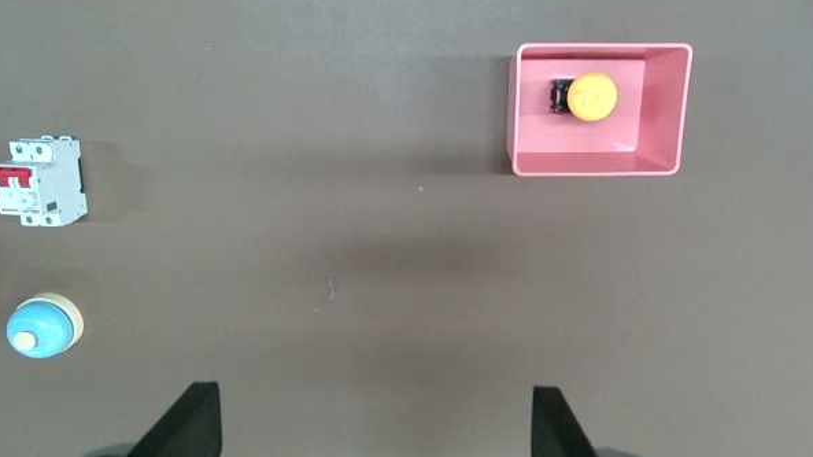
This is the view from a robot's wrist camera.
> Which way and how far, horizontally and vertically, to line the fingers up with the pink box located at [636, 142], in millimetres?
Right 230 millimetres, up 81 millimetres
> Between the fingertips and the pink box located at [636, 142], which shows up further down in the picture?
The fingertips
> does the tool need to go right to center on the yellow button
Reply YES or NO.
YES
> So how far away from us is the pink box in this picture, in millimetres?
518 millimetres
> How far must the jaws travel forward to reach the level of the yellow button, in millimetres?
274 millimetres
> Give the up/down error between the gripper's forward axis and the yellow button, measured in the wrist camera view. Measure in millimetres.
Up 121 millimetres
